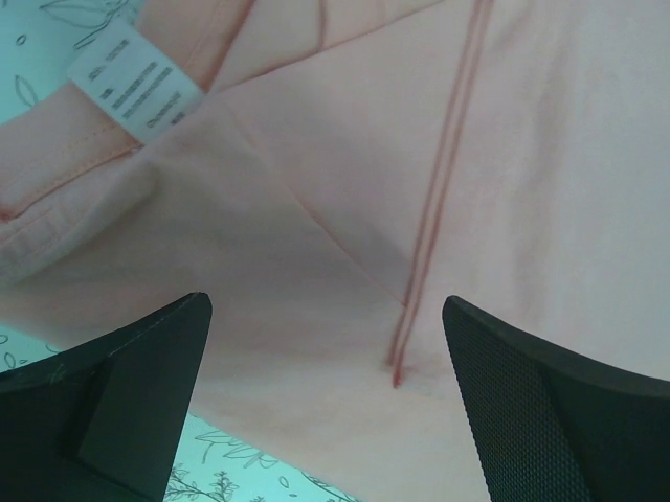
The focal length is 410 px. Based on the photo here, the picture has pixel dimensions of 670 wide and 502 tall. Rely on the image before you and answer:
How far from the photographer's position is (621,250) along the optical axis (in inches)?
7.85

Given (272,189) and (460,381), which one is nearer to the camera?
(460,381)

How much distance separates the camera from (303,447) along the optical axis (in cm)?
20.0

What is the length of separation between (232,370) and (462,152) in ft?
0.433

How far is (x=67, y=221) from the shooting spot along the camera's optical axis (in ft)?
0.439

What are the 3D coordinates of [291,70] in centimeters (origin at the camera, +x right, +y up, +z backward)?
(-1.2, 6.3, -14.0)

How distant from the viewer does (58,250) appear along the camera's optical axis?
13.6cm

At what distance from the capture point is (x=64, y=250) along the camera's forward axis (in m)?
0.137

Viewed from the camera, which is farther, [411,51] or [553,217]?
[553,217]

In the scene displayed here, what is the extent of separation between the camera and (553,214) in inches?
7.24

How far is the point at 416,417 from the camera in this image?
8.23 inches

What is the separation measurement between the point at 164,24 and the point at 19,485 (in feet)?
0.415

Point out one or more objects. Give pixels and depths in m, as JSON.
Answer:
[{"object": "salmon cloth", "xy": [315, 209], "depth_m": 0.158}, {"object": "white label", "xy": [136, 84], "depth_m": 0.128}]

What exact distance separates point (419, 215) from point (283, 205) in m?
0.056

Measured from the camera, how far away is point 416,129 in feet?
0.514

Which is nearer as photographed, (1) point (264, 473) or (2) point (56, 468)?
(2) point (56, 468)

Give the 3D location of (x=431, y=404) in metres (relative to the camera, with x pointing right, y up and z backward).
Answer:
(0.053, -0.076, -0.208)

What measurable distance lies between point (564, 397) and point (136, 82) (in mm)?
142
